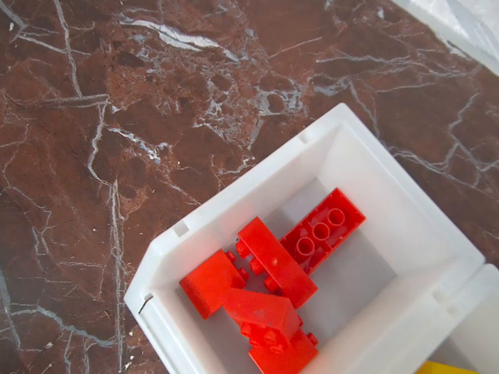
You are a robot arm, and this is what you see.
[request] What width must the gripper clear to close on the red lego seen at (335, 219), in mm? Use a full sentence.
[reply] The red lego seen at (335, 219) is roughly 31 mm across.
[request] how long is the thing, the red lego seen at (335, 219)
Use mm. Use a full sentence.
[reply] The overall length of the red lego seen at (335, 219) works out to 59 mm.
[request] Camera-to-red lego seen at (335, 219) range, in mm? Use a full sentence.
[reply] The distance from the camera to the red lego seen at (335, 219) comes out to 228 mm.
